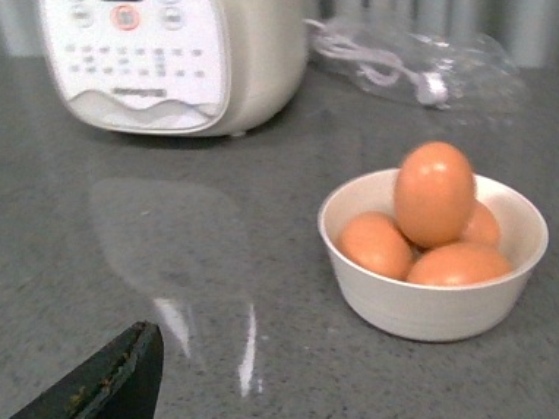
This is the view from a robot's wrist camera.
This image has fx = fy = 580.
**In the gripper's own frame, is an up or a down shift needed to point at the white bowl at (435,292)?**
down

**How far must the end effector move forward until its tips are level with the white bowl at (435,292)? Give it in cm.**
13.4 centimetres

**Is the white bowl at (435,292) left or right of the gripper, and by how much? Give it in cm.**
right by 3.4 centimetres

